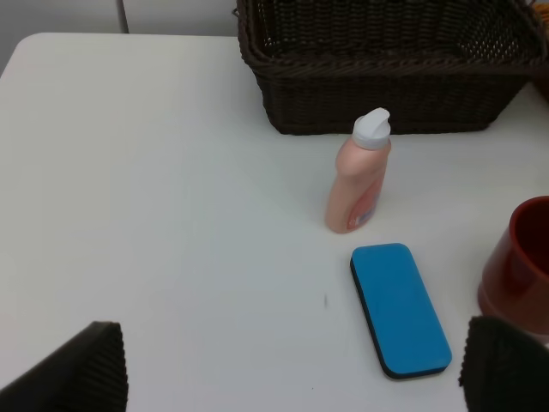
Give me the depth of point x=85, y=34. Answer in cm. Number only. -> 65.5
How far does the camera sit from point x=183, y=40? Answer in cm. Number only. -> 66.3
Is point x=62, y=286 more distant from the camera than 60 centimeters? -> no
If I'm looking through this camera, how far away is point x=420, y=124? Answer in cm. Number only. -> 56.0
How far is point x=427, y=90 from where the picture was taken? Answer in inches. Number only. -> 20.1
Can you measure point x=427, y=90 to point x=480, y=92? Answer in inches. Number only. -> 2.2
